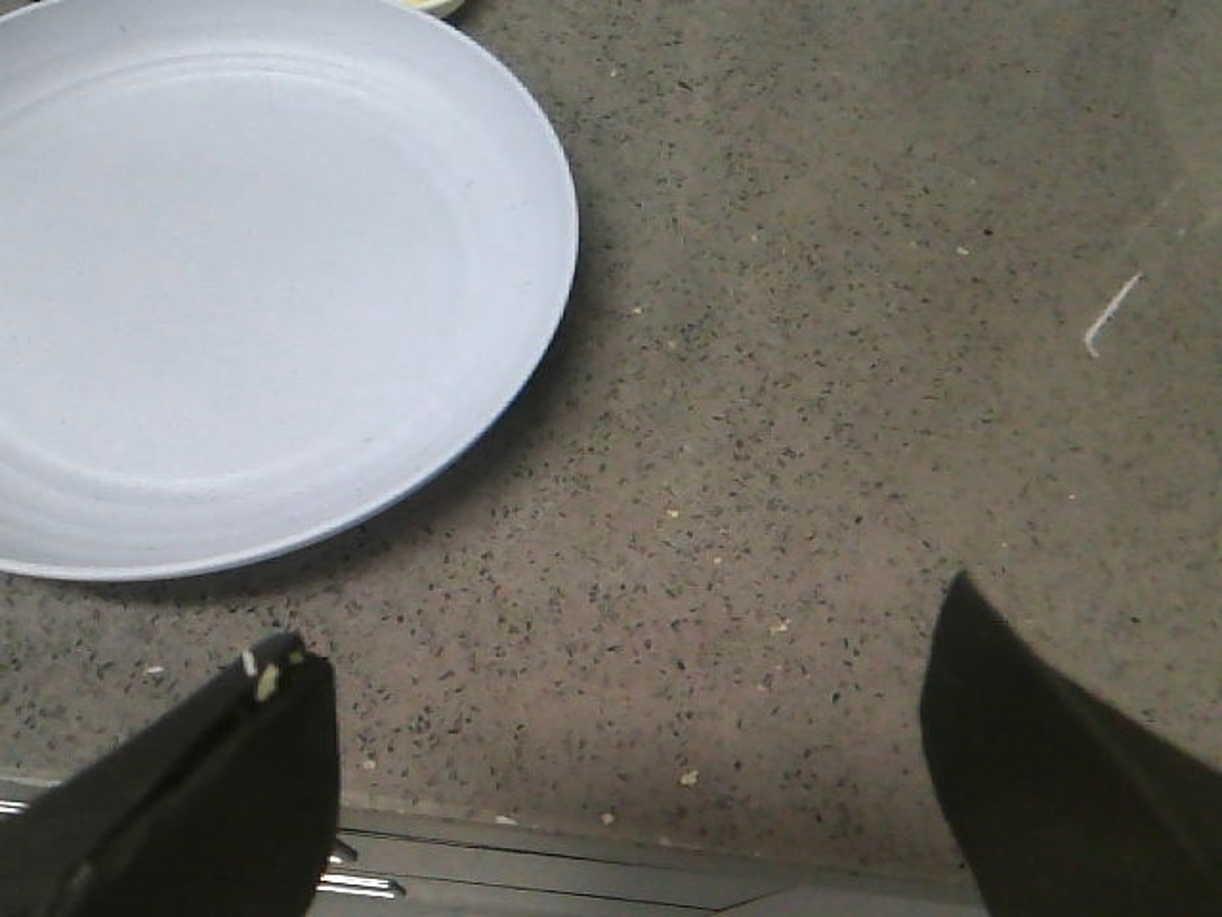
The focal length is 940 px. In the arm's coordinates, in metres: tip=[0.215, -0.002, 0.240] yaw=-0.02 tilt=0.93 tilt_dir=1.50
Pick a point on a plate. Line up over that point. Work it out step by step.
Plate: pixel (291, 214)
Where the gripper would land: (595, 862)
Offset right in the picture ~ -0.100 m
Offset up in the picture ~ 0.198 m
Picture right, in the arm's axes = (cos(yaw), sin(yaw)) = (cos(-0.02), sin(-0.02)) = (1.000, -0.020)
Picture up, in the arm's axes = (-sin(yaw), cos(yaw)) = (0.020, 1.000)
Move = offset right * picture right + offset up * picture up = -0.100 * (1.000, -0.020) + 0.198 * (0.020, 1.000) = (-0.096, 0.200) m
Target = tip + move = (0.215, -0.002) + (-0.096, 0.200) = (0.119, 0.198) m
Length of the move = sqrt((-0.096)**2 + 0.200**2) = 0.222 m
Lined up before the move (within 0.02 m)? 0.222 >= 0.02, so no
